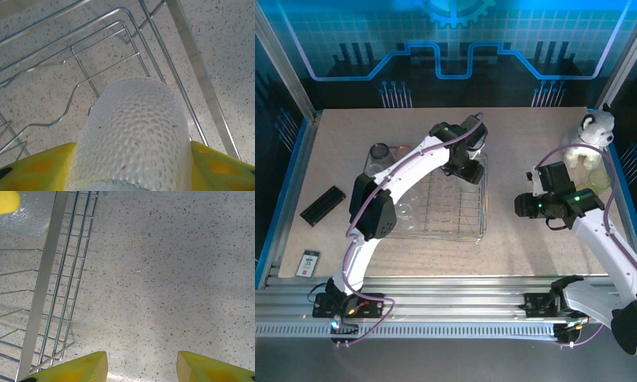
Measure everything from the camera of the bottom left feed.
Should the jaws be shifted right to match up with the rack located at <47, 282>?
no
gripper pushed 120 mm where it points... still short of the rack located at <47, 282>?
no
